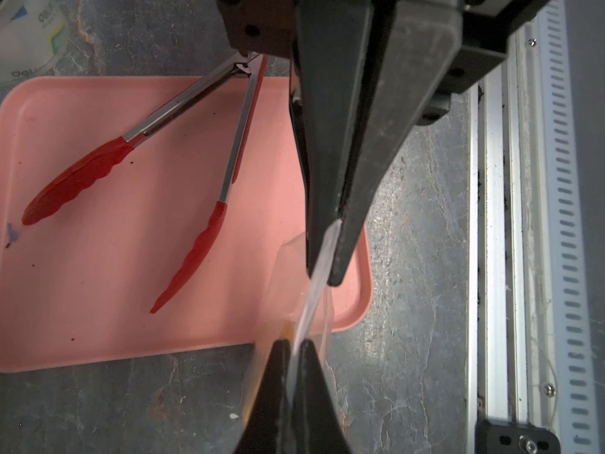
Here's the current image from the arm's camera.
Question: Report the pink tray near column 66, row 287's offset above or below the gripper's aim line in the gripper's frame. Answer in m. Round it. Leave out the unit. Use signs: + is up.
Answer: -0.07

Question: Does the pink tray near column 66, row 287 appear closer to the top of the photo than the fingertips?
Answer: yes

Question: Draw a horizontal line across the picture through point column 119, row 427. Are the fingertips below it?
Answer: no

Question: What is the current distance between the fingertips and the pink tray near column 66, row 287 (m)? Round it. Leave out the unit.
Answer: 0.22

